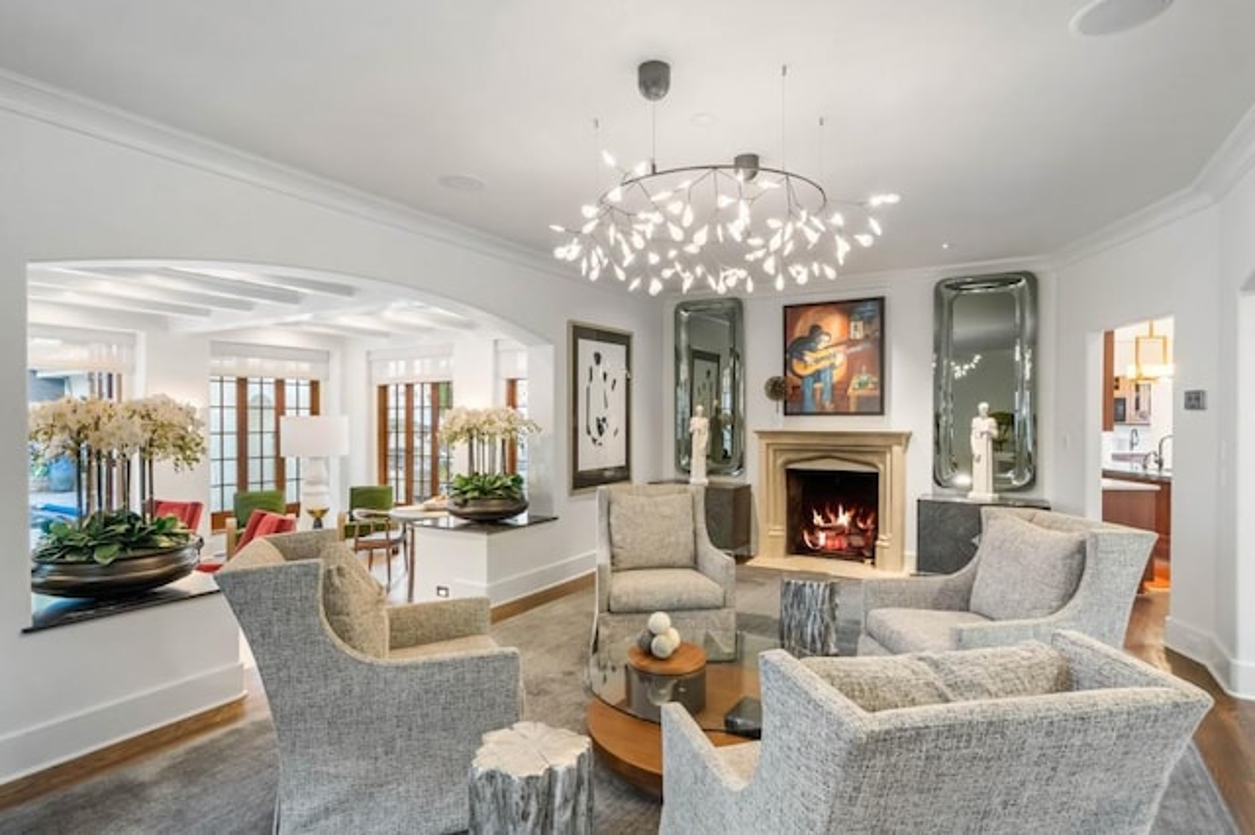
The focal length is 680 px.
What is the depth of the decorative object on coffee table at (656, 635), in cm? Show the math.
Edge pixels: (668, 613), (648, 655)
Actual size ≈ 19.8 cm
Size in the image = √((668 − 648)² + (655 − 613)²) = 47 px
Depth = focal length × actual size ÷ size in the image = 680 × 19.8 ÷ 47 = 286.5 cm
